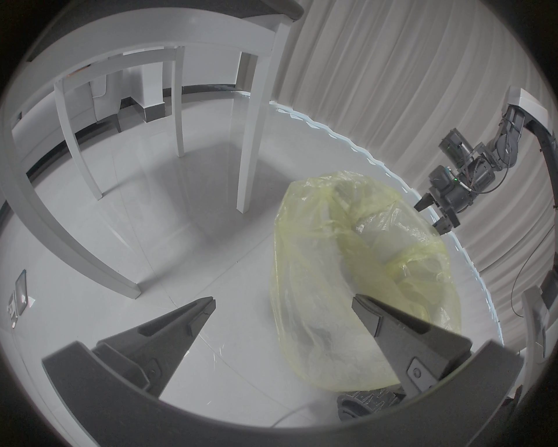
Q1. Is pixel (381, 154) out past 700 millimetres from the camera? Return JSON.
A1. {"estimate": true}

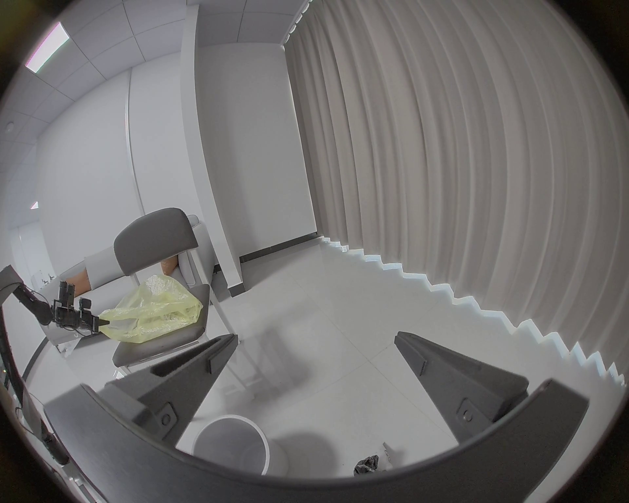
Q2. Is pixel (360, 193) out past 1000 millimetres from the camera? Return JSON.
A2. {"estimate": true}

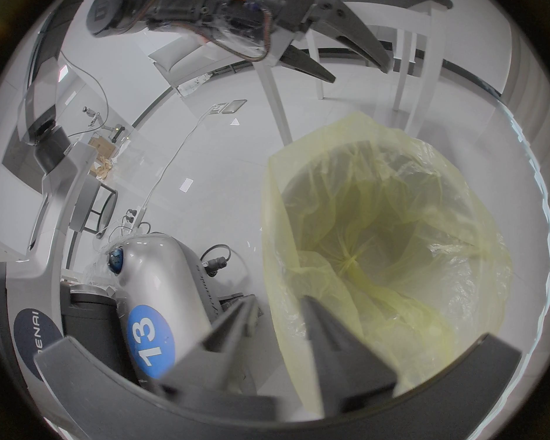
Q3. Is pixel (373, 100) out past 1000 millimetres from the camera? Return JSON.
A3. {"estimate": false}

